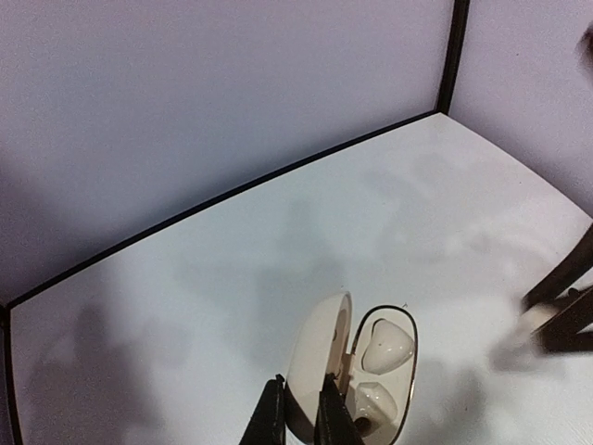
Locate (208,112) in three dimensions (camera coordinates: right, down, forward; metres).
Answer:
(-0.132, -0.181, 0.487)

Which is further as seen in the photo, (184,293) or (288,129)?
(288,129)

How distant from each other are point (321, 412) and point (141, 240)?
52.5cm

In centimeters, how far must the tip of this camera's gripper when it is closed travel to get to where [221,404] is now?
30.2

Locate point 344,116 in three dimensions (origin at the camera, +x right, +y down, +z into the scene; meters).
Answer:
(0.118, -0.229, 0.649)

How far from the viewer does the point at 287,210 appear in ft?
1.785

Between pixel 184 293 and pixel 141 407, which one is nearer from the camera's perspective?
pixel 141 407

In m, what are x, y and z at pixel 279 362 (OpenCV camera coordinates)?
(-0.012, 0.172, 0.367)

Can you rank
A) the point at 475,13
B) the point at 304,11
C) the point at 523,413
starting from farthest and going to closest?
the point at 475,13
the point at 304,11
the point at 523,413

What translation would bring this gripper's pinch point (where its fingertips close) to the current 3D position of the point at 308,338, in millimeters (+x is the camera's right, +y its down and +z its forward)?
(4, -18, 3)

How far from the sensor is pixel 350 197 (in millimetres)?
557

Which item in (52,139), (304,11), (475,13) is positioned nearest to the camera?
(52,139)

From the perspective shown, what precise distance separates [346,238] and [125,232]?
0.396 m

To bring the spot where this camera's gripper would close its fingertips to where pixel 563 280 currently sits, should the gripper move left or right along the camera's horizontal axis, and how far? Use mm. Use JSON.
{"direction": "right", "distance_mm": 115}

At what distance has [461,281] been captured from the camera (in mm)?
423

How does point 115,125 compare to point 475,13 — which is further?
point 475,13

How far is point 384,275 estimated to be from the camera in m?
0.442

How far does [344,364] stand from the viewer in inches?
3.86

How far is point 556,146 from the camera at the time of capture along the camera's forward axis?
55.2cm

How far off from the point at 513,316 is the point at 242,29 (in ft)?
1.937

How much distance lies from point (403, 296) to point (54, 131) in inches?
21.90

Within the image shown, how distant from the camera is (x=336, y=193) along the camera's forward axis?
22.29 inches

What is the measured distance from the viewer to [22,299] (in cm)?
46.2

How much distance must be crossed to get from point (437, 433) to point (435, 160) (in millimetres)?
521

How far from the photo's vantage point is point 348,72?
581mm

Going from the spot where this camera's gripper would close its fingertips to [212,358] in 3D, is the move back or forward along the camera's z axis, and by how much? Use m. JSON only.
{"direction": "forward", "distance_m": 0.283}
